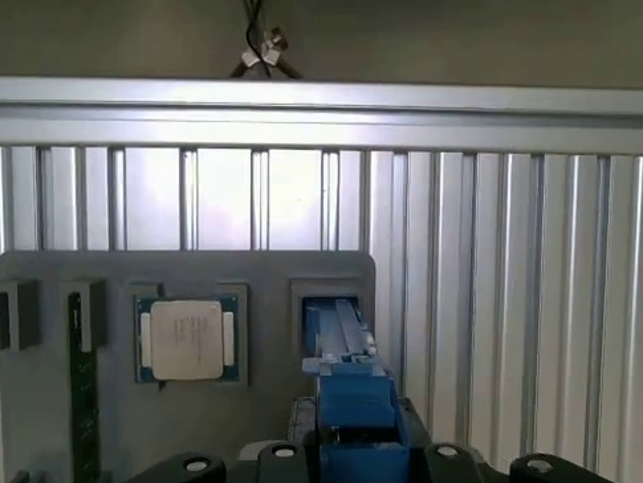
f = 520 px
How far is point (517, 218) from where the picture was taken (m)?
0.305 meters
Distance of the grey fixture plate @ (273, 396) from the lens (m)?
0.289 meters
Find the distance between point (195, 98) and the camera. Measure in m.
0.287 meters
